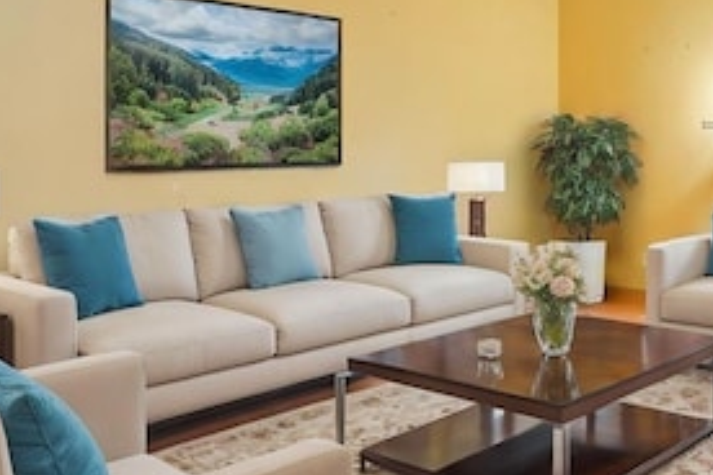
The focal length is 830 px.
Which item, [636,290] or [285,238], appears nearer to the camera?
[285,238]

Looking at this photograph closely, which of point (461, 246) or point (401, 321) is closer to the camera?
point (401, 321)

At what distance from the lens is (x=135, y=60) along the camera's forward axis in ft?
15.1

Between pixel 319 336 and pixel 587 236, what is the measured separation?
314cm

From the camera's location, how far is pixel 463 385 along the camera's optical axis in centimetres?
295

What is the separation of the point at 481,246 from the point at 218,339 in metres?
2.04

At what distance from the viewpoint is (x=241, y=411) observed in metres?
4.19

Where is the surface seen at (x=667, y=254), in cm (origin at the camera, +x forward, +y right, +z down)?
(445, 175, 10)

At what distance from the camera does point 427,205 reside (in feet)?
17.3

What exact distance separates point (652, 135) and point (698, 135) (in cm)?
40

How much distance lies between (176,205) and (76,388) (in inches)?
98.1

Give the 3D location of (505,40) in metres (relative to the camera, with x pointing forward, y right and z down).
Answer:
(6.43, 1.19, -1.59)

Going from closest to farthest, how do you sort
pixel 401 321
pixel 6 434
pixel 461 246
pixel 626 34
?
pixel 6 434
pixel 401 321
pixel 461 246
pixel 626 34

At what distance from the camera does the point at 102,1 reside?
445cm

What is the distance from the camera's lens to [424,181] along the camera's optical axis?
599cm

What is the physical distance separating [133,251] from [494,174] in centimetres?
251

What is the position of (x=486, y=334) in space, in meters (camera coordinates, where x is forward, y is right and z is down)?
(3.64, 0.58, 0.42)

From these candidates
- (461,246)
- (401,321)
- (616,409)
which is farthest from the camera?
(461,246)

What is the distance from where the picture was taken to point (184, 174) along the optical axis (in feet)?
15.9

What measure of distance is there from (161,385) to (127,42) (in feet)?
6.21

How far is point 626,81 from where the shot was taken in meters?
6.40

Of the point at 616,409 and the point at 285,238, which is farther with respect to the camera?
the point at 285,238

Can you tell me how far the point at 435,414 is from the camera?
155 inches
